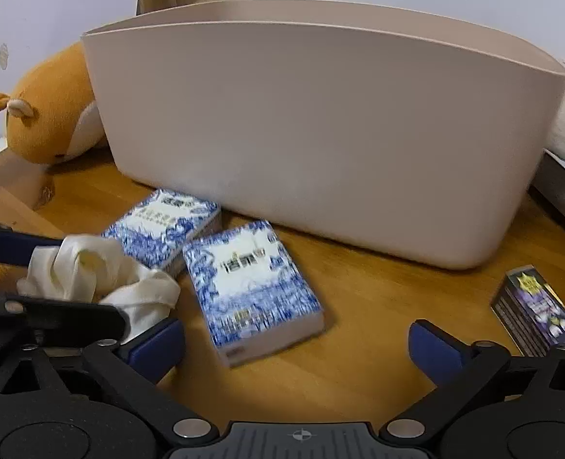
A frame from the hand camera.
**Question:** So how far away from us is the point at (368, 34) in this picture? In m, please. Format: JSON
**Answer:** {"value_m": 0.115}

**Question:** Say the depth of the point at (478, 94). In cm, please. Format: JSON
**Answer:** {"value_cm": 11.3}

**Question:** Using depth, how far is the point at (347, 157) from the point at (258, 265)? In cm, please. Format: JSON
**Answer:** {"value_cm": 6.2}

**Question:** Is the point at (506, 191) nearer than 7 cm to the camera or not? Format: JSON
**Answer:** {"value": false}

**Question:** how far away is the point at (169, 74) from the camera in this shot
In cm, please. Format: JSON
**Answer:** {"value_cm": 16.6}

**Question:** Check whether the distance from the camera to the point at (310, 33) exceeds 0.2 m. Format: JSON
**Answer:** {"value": false}

